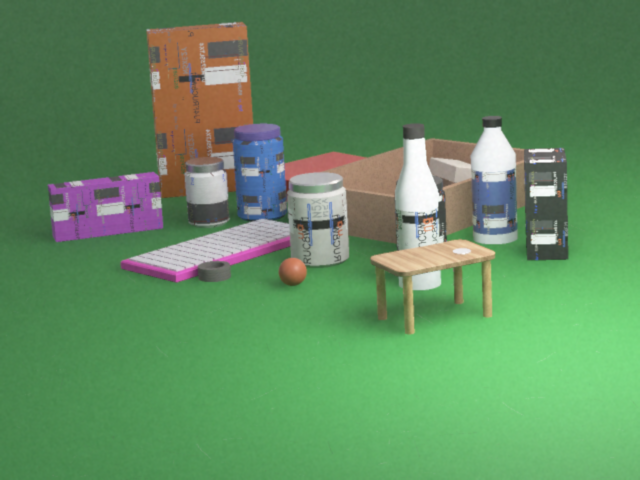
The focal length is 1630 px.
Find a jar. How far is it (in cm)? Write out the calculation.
Location: (318, 219)
Opposite edges: (315, 173), (321, 267)
Span in the image = sqrt((321 - 315)^2 + (267 - 173)^2) = 94 px
True span: about 14.2 cm
Distance from the camera = focal length * true span / span in the image = 1630 * 14.2 / 94 = 246.2 cm
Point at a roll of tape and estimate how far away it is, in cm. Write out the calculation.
Location: (214, 271)
Opposite edges: (198, 271), (230, 271)
Span in the image = 230 - 198 = 32 px
True span: about 4.7 cm
Distance from the camera = focal length * true span / span in the image = 1630 * 4.7 / 32 = 239.4 cm
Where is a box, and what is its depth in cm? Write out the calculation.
Location: (197, 97)
Opposite edges: (153, 113), (251, 106)
Span in the image = sqrt((251 - 153)^2 + (113 - 106)^2) = 98 px
True span: about 17.5 cm
Distance from the camera = focal length * true span / span in the image = 1630 * 17.5 / 98 = 291.1 cm
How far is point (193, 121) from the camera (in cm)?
291.6
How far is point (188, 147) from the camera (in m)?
2.926
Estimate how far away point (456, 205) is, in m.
2.597
